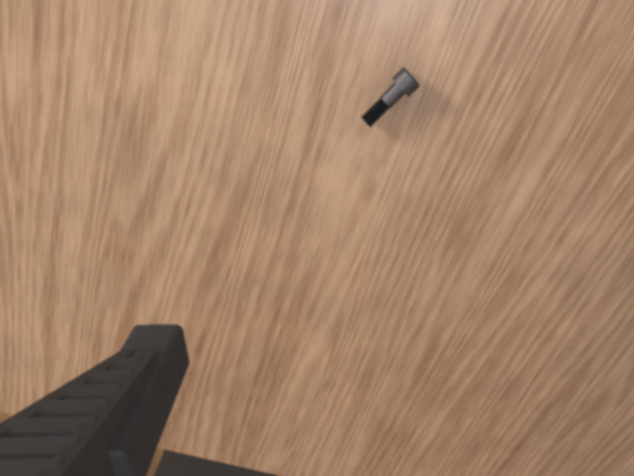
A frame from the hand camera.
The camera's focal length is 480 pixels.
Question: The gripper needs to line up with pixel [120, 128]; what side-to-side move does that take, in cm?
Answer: Roughly 19.8 centimetres left for pixel [120, 128].

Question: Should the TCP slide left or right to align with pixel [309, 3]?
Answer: Going by the photo, left.

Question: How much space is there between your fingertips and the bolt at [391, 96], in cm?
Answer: My estimate: 30.1 centimetres.

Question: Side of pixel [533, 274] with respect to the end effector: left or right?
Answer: Pixel [533, 274]? right.

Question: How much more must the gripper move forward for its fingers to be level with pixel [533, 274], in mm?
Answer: Pixel [533, 274]: 312 millimetres.

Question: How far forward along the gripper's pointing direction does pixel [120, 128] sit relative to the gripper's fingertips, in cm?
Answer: 32.3 centimetres from the fingertips.

